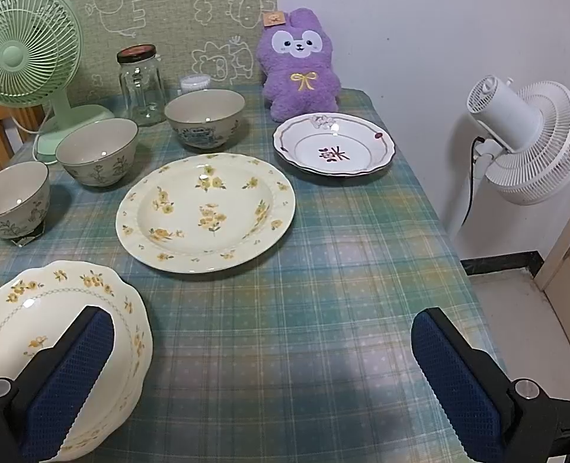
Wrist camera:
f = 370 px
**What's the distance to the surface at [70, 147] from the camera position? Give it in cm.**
The camera is 45.9 cm from the surface at [70, 147].

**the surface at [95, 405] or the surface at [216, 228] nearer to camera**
The surface at [95, 405] is nearer the lens.

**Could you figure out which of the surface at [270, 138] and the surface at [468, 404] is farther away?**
That would be the surface at [270, 138].

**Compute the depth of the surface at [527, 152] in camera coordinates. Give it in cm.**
About 61.5 cm.

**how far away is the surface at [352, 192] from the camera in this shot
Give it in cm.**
47.4 cm from the camera.

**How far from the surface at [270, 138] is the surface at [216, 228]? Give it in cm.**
About 22.1 cm, straight-line.

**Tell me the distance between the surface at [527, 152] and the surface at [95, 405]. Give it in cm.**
~80.6 cm

